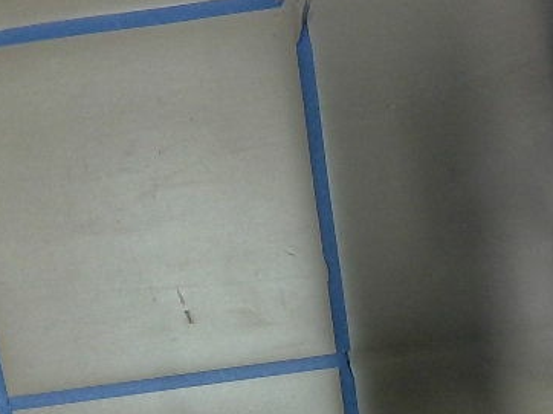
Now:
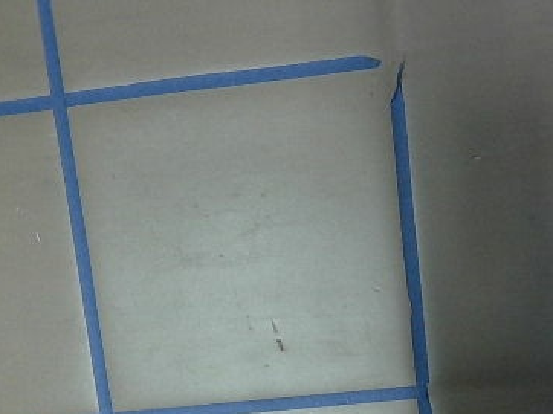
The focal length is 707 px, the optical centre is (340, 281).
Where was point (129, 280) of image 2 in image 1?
[16, 251]
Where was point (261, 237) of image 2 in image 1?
[161, 199]
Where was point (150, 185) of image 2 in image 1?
[32, 145]
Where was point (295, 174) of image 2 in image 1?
[195, 129]
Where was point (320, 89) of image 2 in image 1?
[217, 32]
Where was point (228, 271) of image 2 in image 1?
[126, 237]
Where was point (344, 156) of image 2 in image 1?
[248, 107]
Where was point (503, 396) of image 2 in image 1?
[429, 360]
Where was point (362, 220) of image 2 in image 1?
[271, 178]
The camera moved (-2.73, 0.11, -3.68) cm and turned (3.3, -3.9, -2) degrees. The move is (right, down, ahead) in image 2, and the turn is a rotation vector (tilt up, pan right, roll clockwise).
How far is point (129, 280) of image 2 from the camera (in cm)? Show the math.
Same point in image 1: (16, 251)
Lens distortion: small
Corrected for the turn = (16, 251) rotated by (-3.3, 3.9, 2) degrees = (73, 282)
Disparity in x = 73 - 129 = -56 px
Pixels from centre = 73 - 340 = -267 px
Depth = (focal length · move right - pixels from centre · move ahead) / disparity = (707 · (-2.73) - (-267) · (-3.68)) / (-56) = (-1930.11 - 982.56) / (-56) = -2912.67 / (-56) = 52.0 cm
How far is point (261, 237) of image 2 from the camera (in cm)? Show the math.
Same point in image 1: (161, 199)
Lens distortion: small
Corrected for the turn = (161, 199) rotated by (-3.3, 3.9, 2) degrees = (214, 236)
Disparity in x = 214 - 261 = -47 px
Pixels from centre = 214 - 340 = -126 px
Depth = (focal length · move right - pixels from centre · move ahead) / disparity = (707 · (-2.73) - (-126) · (-3.68)) / (-47) = (-1930.11 - 463.68) / (-47) = -2393.79 / (-47) = 50.9 cm
